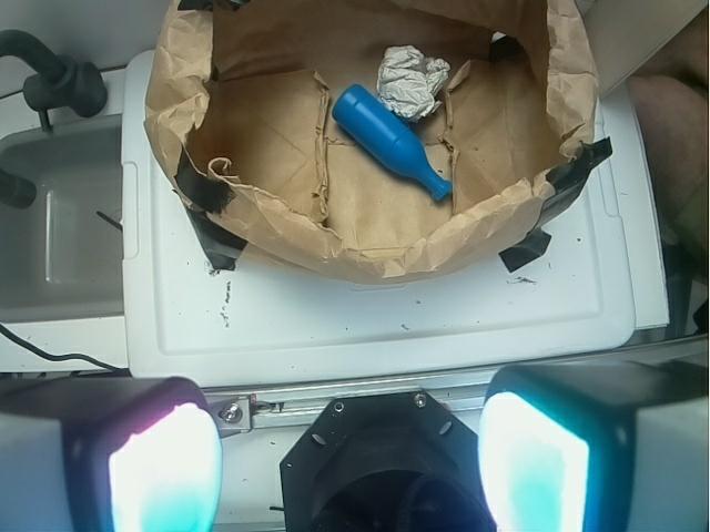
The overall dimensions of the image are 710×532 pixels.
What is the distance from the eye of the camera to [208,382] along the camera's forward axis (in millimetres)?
280

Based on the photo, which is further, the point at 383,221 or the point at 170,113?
the point at 383,221

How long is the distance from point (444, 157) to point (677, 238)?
0.221m

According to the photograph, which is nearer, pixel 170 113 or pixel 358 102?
pixel 170 113

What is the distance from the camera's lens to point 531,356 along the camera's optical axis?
0.274 m

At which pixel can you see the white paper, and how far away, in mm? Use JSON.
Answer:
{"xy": [411, 81], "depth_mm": 267}

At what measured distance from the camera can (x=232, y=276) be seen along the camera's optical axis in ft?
0.942

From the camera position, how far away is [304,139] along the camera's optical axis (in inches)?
11.29

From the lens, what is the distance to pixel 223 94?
292mm

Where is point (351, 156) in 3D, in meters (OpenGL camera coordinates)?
(0.011, 0.090, -0.286)

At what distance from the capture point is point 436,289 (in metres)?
0.281

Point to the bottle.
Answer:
(389, 140)

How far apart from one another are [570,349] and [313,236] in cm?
23.2

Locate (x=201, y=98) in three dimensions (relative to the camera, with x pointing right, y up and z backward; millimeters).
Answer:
(-72, 91, -188)

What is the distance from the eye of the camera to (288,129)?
28.8 cm

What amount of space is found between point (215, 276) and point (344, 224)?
0.358ft

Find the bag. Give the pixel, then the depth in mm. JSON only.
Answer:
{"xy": [184, 99], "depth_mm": 189}

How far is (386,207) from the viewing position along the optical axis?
0.282 meters

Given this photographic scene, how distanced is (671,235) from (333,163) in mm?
299

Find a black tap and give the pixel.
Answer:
(56, 83)
